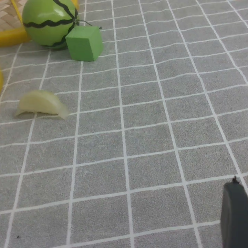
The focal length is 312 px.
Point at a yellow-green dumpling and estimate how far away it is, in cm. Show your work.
Pixel: (42, 104)
Opposite edges: (19, 102), (65, 105)
Size in the image = √((65 - 19)² + (105 - 102)²) = 46 px
Real size ≈ 5.2 cm
Depth = focal length × real size / size in the image = 312 × 5.2 / 46 = 35.3 cm
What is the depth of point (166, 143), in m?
0.316
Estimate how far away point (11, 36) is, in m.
0.496
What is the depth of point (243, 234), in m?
0.083
